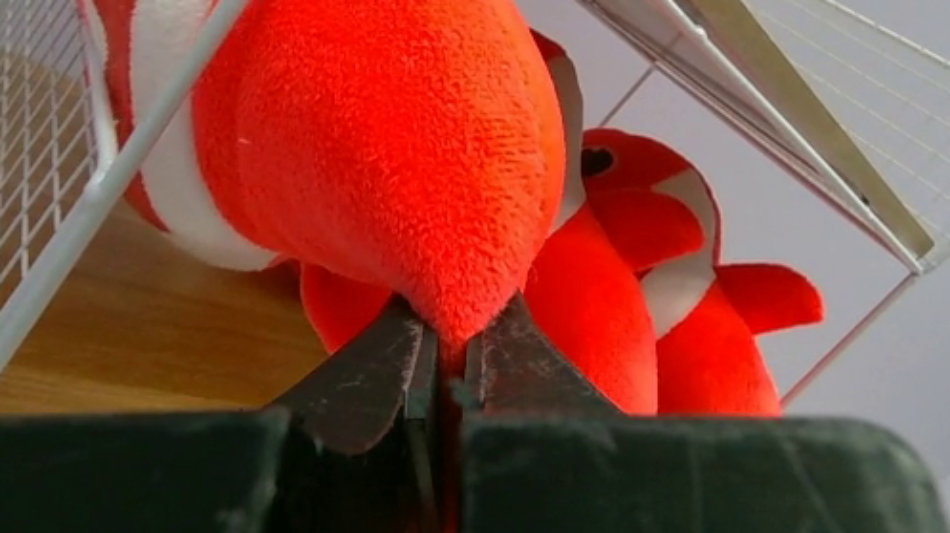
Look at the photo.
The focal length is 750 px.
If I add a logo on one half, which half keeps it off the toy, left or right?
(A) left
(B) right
A
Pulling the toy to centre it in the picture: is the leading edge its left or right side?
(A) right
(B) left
B
